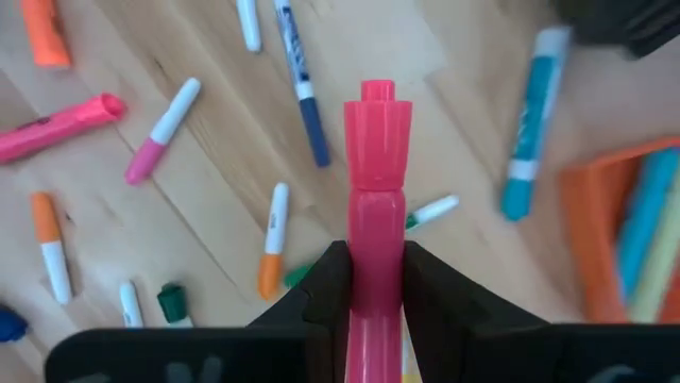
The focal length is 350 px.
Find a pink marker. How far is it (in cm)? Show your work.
Pixel: (377, 160)
Endpoints: (347, 231), (405, 231)
Apparent size = 405 − 347 = 58 px
True size ≈ 1.6 cm
Depth = focal length × true size ÷ apparent size = 350 × 1.6 ÷ 58 = 9.7 cm
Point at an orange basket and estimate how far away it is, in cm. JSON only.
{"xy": [627, 234], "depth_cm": 22.5}
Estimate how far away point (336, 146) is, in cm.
24.2
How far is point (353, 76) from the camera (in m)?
0.233
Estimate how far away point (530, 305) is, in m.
0.253
